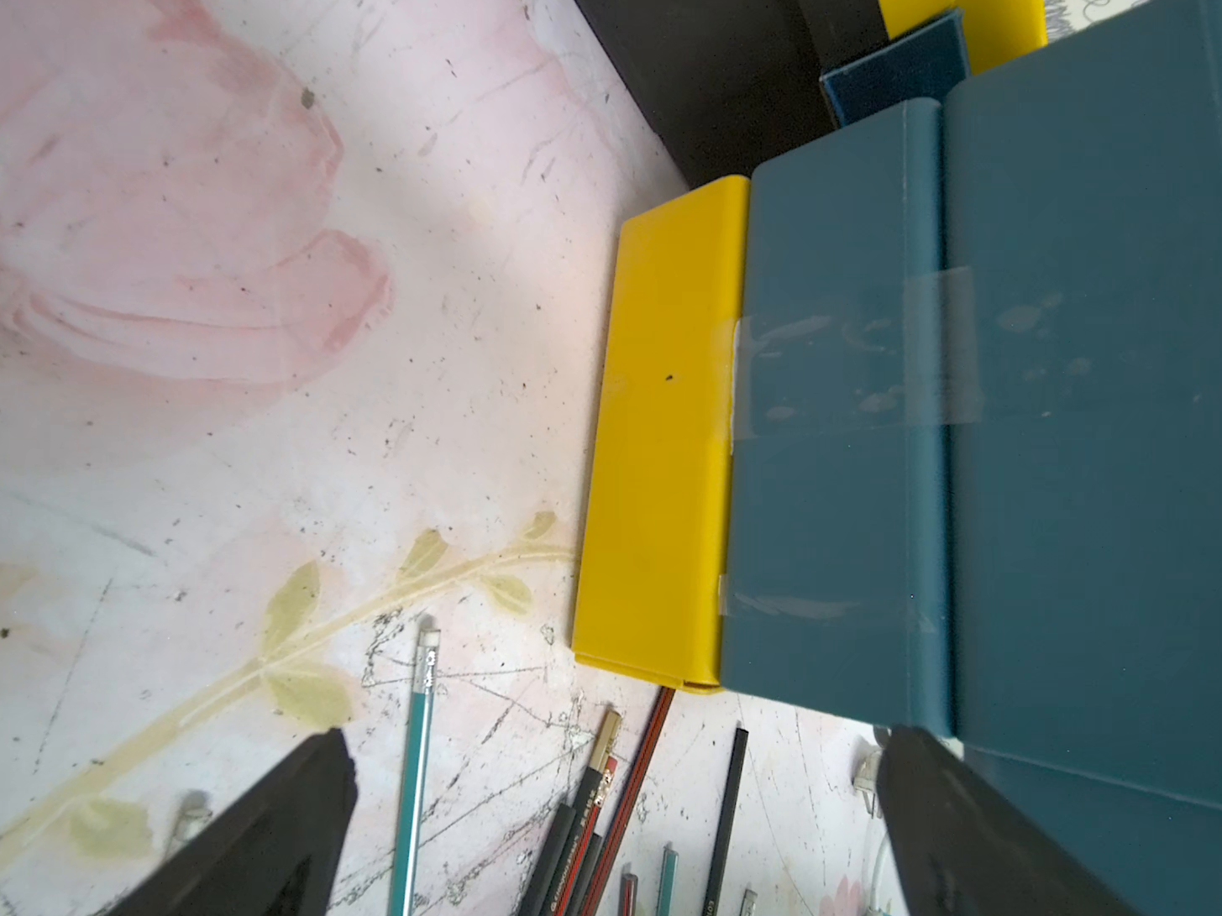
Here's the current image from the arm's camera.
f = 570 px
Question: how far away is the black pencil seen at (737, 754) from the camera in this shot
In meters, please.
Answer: It's 0.36 meters away.

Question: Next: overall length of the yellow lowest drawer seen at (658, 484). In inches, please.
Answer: About 8 inches.

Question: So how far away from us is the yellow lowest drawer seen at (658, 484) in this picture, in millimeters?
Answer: Its depth is about 234 millimeters.

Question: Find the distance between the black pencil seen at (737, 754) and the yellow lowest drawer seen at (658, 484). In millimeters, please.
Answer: That's roughly 217 millimeters.

